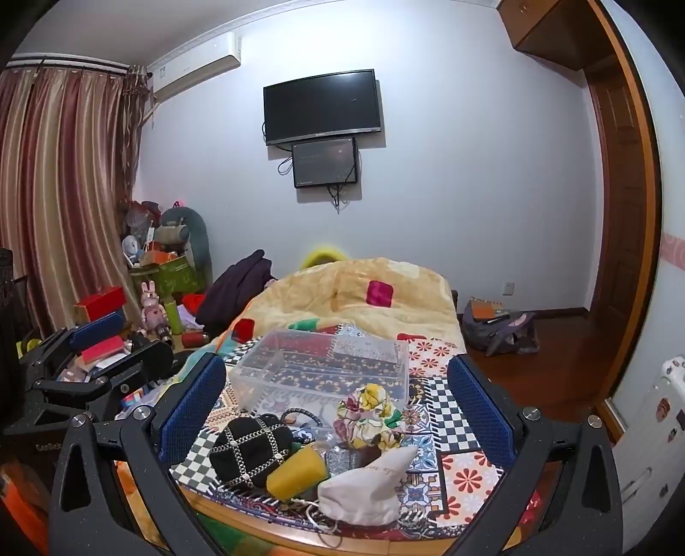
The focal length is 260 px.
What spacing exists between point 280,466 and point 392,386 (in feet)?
0.83

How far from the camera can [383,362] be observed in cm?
46.4

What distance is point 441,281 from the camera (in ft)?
2.98

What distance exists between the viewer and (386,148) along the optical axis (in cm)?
142.3

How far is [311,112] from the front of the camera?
1349 millimetres

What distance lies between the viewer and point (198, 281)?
5.847 feet

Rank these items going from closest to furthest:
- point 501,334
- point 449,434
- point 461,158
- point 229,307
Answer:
1. point 449,434
2. point 229,307
3. point 501,334
4. point 461,158

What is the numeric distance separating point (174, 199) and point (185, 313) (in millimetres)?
1161

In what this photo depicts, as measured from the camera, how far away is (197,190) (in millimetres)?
1723

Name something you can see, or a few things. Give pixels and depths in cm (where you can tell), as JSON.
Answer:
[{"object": "clear plastic box", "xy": [321, 372]}, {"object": "yellow sponge", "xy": [296, 471], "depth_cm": 21.2}, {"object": "floral scrunchie", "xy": [370, 417], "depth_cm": 27.7}, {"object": "yellow blanket", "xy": [364, 295], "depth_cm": 85.5}, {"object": "black quilted pouch", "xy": [251, 445], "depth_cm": 26.2}, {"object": "white drawstring bag", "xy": [370, 488], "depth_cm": 19.3}]

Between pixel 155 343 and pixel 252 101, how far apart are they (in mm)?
1903

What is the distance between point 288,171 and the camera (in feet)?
5.17

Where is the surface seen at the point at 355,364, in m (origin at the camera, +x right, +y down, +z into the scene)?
(0.038, 0.150, 0.479)

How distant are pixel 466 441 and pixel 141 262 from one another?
75.30 inches

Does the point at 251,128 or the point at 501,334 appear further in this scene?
the point at 251,128

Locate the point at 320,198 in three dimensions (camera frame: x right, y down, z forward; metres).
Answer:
(-0.087, -0.535, 1.603)

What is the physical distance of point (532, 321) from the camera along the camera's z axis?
1.21m

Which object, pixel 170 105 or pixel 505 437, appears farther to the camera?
pixel 170 105
